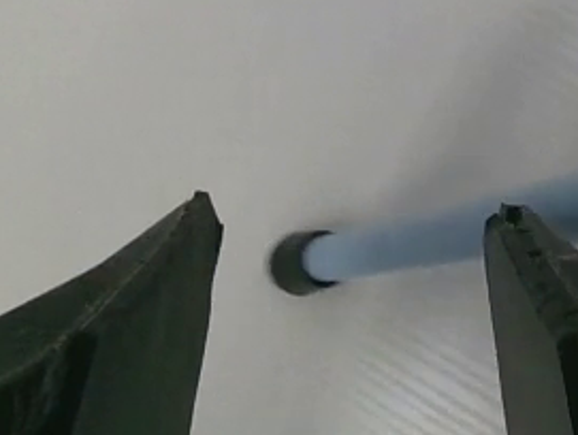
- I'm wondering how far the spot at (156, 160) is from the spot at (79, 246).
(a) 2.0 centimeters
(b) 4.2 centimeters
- b
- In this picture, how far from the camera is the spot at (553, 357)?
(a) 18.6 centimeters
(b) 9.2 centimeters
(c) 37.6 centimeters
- b
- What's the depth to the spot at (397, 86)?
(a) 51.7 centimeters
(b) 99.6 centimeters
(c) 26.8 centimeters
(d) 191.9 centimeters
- c
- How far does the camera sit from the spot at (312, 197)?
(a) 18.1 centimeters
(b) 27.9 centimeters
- b
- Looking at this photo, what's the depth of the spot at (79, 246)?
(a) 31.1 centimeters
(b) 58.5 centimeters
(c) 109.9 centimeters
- a
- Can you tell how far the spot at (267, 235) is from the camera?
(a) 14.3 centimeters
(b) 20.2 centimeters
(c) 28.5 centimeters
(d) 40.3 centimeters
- c
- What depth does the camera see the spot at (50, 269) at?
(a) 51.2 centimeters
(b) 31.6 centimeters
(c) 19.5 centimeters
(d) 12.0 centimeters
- b
